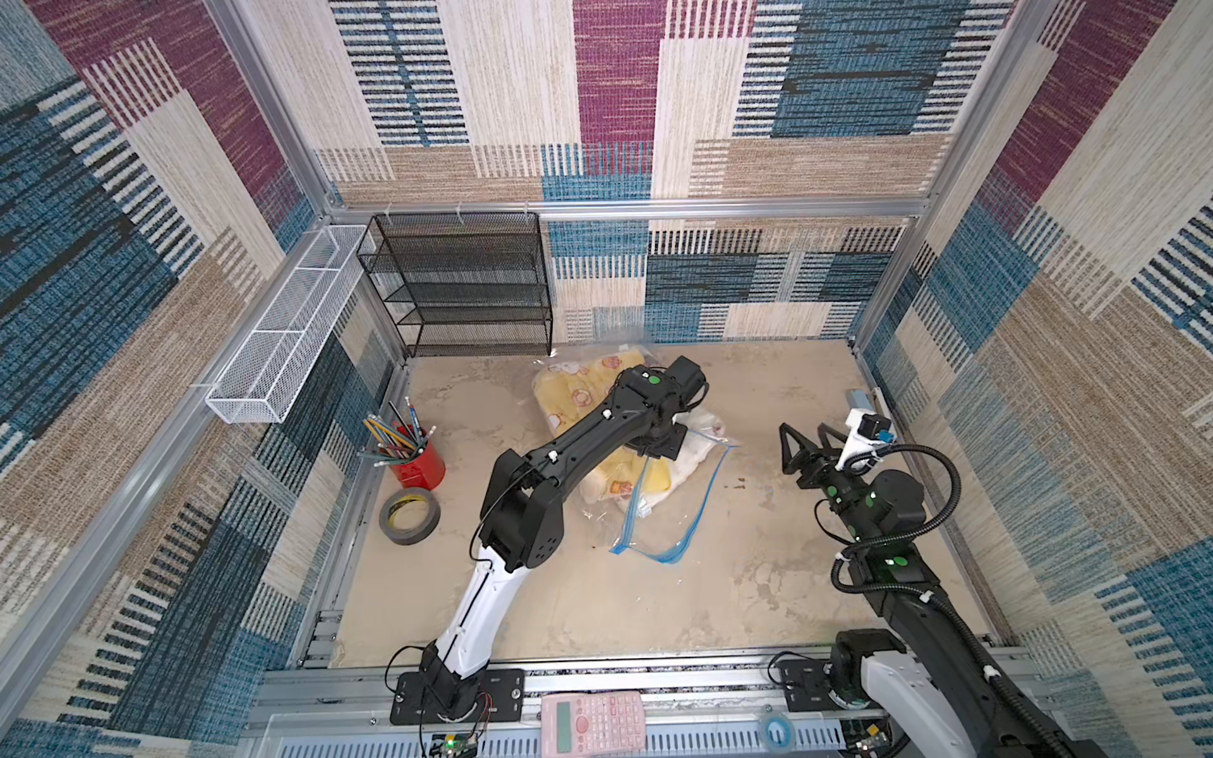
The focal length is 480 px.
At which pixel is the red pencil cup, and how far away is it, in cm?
(431, 470), 97.5 cm
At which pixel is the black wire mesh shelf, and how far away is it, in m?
(446, 280), 1.107 m
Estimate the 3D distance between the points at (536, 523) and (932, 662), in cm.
45.5
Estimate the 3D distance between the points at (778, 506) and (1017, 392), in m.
0.434
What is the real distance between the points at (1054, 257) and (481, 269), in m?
1.027
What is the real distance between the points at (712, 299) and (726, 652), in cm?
75.9
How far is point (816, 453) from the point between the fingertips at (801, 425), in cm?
9.9
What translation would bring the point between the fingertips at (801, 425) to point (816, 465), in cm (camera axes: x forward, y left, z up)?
-9.4, 1.5, -5.2
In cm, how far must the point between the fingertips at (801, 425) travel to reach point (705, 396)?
16.5
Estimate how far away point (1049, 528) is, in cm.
73.1
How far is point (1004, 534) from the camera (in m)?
0.817
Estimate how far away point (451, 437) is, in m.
1.069
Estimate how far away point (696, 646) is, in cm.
79.7
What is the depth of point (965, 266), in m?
0.886
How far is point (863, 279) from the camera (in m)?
1.123
